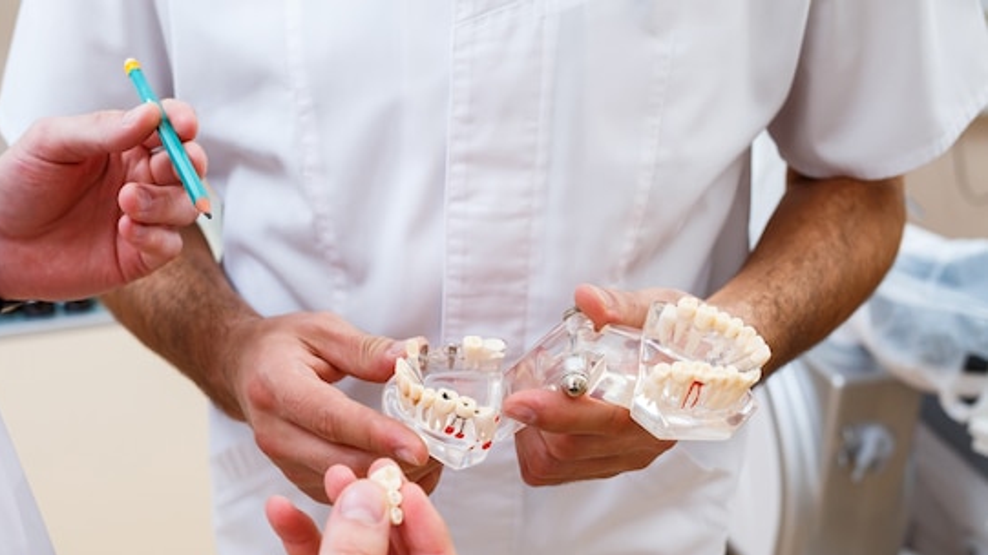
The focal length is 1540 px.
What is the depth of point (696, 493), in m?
0.869
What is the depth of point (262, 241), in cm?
83.1
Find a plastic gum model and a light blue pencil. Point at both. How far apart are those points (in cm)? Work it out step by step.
Plastic gum model: at (592, 366), depth ≈ 72.6 cm
Light blue pencil: at (170, 141), depth ≈ 72.1 cm
Difference across the image ≈ 22.4 cm
Depth difference = 72.6 - 72.1 = 0.5 cm
Total distance = √(difference across the image² + depth difference²) = √(22.4² + 0.5²) = 22.4 cm
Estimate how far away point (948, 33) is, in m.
0.821
